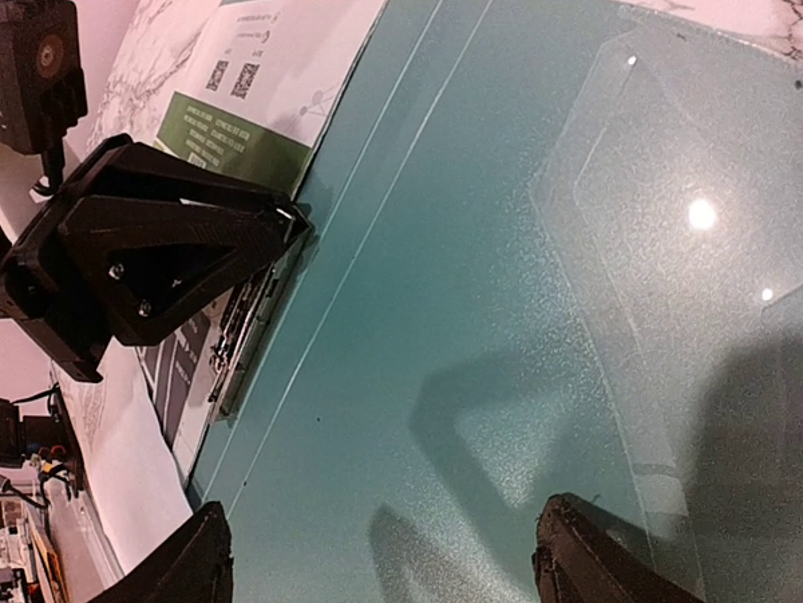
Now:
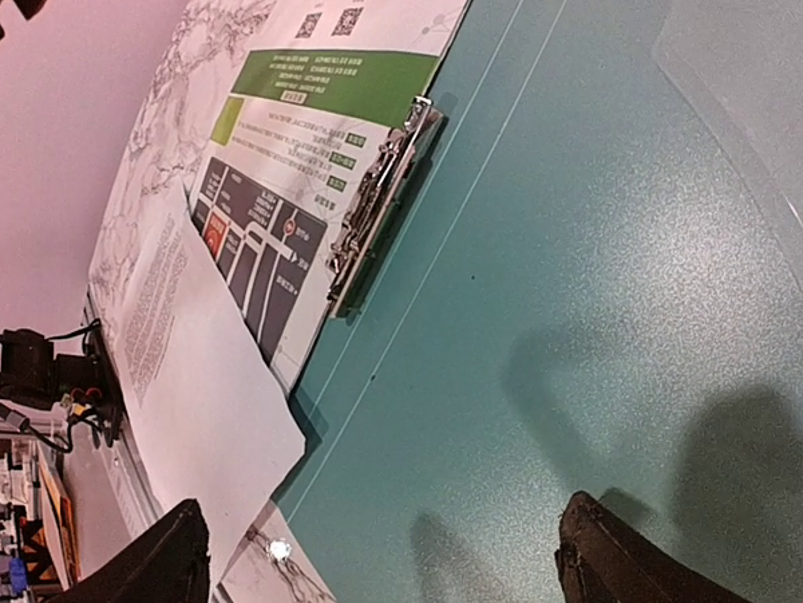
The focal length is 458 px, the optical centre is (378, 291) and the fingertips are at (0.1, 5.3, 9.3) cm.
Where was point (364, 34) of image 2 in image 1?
[255, 100]
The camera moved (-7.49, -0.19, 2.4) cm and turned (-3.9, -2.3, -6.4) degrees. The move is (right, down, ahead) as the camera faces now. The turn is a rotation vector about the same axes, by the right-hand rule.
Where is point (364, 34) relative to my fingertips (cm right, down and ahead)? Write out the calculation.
Same point in image 1: (255, 100)
Lens distortion: too large to triangulate
Depth ≈ 22.0 cm
Right of the camera ≈ -0.7 cm
Down from the camera ≈ -13.8 cm
From the fingertips = (right, down, depth) − fingertips = (-0.7, -13.8, 22.0) − (0.1, 5.3, 9.3) = (-0.8, -19.1, 12.7) cm
Would closing now pinch that exact spot? no
